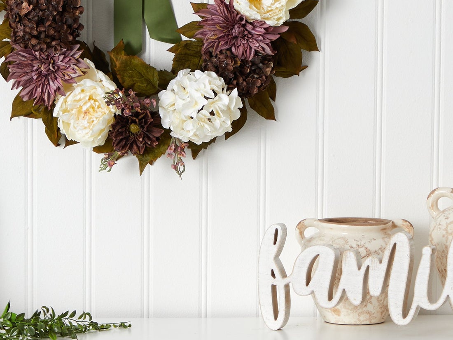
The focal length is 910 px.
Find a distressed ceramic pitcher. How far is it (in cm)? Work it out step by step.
Pixel: (366, 247)
Endpoints: (348, 218), (361, 324)
Apparent size = √((361 − 348)² + (324 − 218)²) = 107 px
Physical size ≈ 16.5 cm
Distance = focal length × physical size / apparent size = 910 × 16.5 / 107 = 140.3 cm
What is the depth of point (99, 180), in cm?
148.7
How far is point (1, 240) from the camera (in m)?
1.484
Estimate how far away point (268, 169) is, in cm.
149.5
